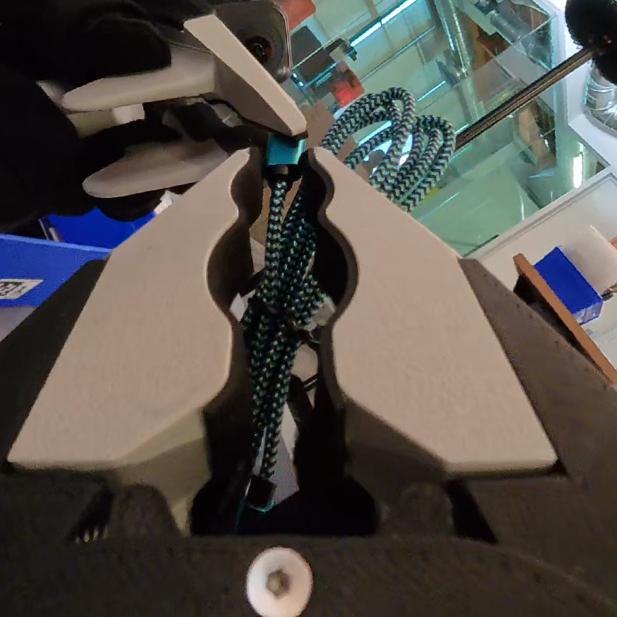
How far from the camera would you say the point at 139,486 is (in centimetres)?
6.5

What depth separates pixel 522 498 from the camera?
0.217 feet

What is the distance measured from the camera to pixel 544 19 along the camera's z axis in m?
3.804

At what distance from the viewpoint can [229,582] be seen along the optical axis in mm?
55

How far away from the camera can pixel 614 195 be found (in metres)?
4.027

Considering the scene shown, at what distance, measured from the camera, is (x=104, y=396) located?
74 millimetres

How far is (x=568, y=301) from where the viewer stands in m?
1.760

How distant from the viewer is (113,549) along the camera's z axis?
0.057 metres

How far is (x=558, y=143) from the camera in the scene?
462.3 centimetres
